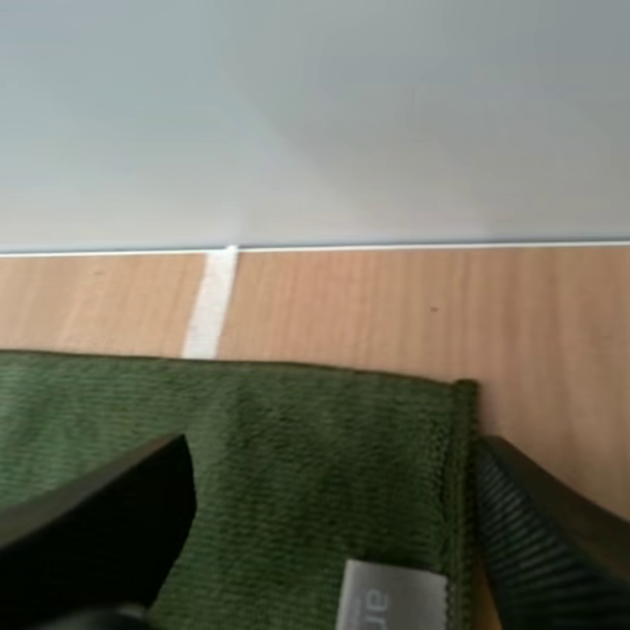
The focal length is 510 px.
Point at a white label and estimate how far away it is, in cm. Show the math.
Position in the image: (387, 597)
Endpoints: (340, 594), (448, 594)
Size in the image = 448 − 340 = 108 px
Real size ≈ 2.6 cm
Depth = focal length × real size ÷ size in the image = 510 × 2.6 ÷ 108 = 12.3 cm
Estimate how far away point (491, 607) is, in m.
0.113
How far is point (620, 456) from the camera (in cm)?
11.6
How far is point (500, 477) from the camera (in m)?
0.097
